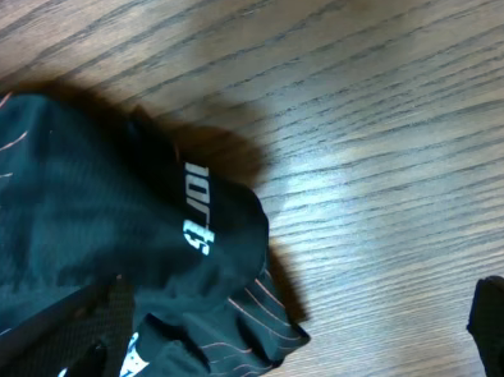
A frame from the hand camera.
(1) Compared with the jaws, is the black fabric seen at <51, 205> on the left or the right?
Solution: Easy: left.
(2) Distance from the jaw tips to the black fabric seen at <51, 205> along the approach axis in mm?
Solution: I'd say 46 millimeters.
